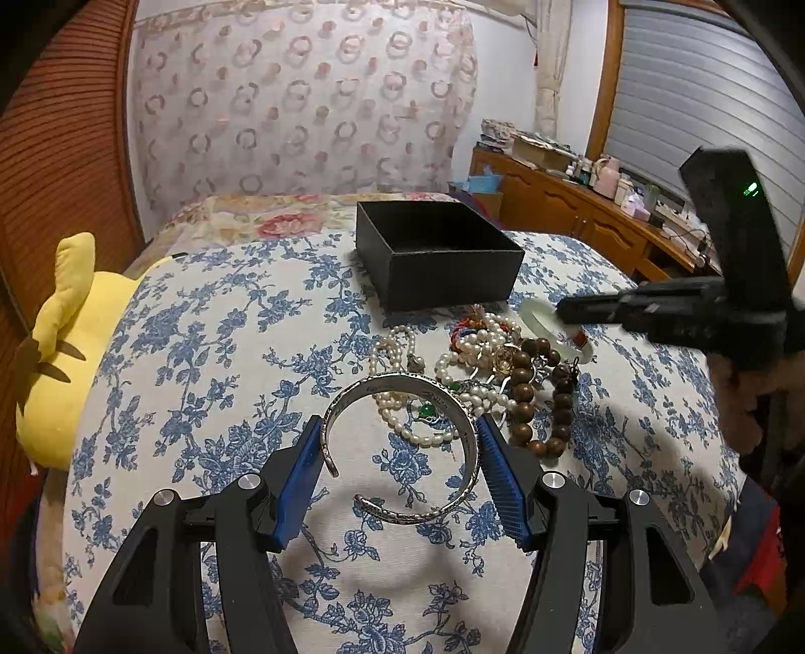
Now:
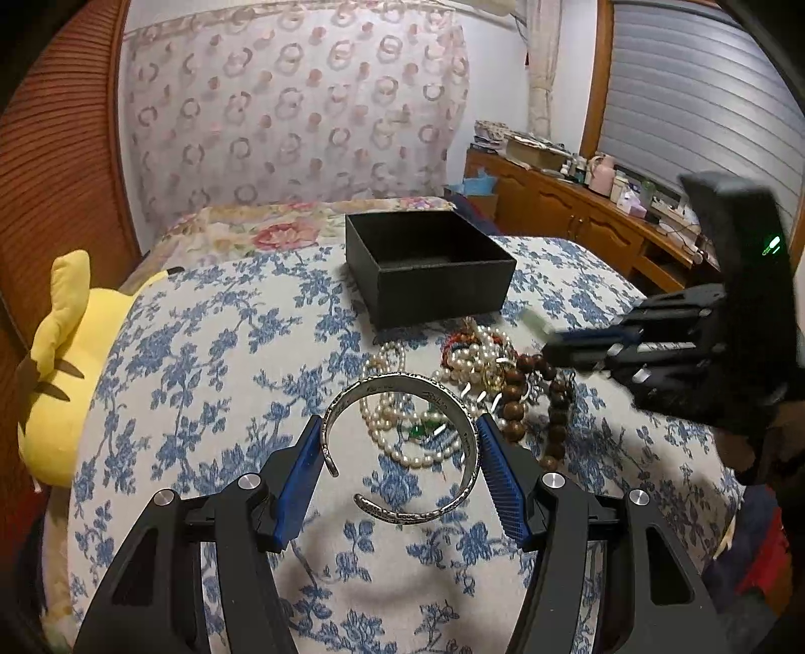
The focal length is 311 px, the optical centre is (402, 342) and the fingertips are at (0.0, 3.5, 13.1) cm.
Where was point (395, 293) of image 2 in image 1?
[406, 276]
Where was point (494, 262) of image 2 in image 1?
[503, 251]
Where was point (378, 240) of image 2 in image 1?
[390, 226]
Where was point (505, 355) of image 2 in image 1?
[512, 341]
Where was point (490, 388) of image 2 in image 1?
[498, 372]
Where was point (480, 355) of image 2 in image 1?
[488, 340]
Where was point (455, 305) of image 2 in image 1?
[464, 292]
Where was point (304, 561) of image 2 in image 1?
[311, 538]
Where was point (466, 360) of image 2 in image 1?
[474, 345]
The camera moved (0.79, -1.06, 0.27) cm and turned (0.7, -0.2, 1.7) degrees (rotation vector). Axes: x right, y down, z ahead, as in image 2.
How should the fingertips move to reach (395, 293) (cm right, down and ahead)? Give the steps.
Same point in image 1: (406, 276)
Lens distortion: small
Corrected for the turn = (406, 276) rotated by (-0.7, 0.2, -1.7) degrees = (405, 280)
Shift in y = 280 − 293 = -13 px
Pixels from centre = 280 − 342 = -62 px
Depth = (focal length × move down − pixels from centre × move ahead) / shift = (311 × (-1.06) − (-62) × 0.27) / (-13) = (-329.66 − (-16.74)) / (-13) = -312.92 / (-13) = 24.1 cm
Right of the camera = (x − centre x) × depth / focal length = (395 − 402) × 24.1 / 311 = -0.5 cm
Down from the camera = (y − centre y) × depth / focal length = (293 − 342) × 24.1 / 311 = -3.8 cm
From the fingertips = (right, down, depth) − fingertips = (-0.5, -3.8, 24.1) − (0.0, 3.5, 13.1) = (-0.5, -7.3, 11.0) cm
Between the fingers? no
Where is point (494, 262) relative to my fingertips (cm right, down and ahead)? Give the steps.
Same point in image 1: (503, 251)
Lens distortion: too large to triangulate
Depth by eye ≈ 24.6 cm
Right of the camera ≈ 7.7 cm
Down from the camera ≈ -6.7 cm
From the fingertips = (right, down, depth) − fingertips = (7.7, -6.7, 24.6) − (0.0, 3.5, 13.1) = (7.7, -10.2, 11.5) cm
Between the fingers? no
